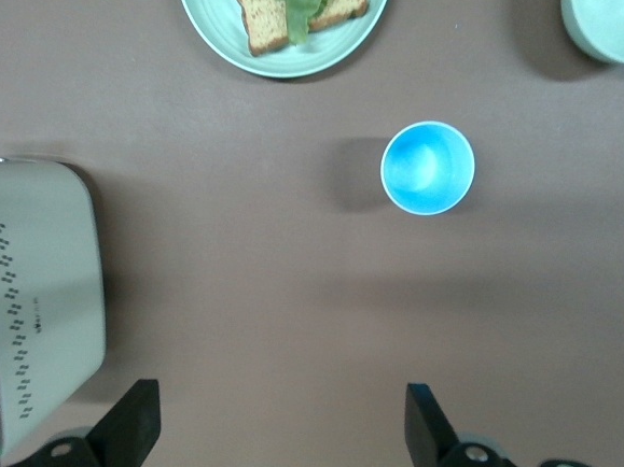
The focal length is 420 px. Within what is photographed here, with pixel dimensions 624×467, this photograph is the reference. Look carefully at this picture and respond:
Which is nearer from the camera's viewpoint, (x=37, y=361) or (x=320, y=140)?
(x=37, y=361)

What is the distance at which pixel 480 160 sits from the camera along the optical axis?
42.9cm

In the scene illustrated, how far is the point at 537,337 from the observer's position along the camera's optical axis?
1.508 ft

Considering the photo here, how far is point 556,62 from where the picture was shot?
40.7cm

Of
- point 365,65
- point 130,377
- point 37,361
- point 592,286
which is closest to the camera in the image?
point 37,361

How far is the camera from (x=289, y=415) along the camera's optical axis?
0.493m

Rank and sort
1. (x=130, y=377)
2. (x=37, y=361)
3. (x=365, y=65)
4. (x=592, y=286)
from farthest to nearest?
1. (x=130, y=377)
2. (x=592, y=286)
3. (x=365, y=65)
4. (x=37, y=361)

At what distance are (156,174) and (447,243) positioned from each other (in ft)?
1.046

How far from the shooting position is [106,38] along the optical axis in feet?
1.386

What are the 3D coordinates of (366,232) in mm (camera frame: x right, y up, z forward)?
(59, 0, 448)

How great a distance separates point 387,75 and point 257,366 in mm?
347

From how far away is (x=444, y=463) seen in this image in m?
0.100

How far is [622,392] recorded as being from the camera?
46.7cm

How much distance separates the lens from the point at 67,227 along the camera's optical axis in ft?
1.294

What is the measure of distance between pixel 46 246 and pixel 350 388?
34.8 cm

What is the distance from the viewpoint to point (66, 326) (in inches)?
15.34

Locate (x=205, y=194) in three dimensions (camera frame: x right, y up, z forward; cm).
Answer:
(-11.4, 4.2, 44.8)

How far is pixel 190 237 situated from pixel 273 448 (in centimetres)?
27.7

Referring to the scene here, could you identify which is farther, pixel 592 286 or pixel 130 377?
pixel 130 377

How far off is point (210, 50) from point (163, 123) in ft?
0.289

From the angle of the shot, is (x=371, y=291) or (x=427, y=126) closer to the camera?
(x=427, y=126)

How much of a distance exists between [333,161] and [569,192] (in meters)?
0.245

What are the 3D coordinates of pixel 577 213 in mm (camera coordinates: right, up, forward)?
(275, 21, 433)
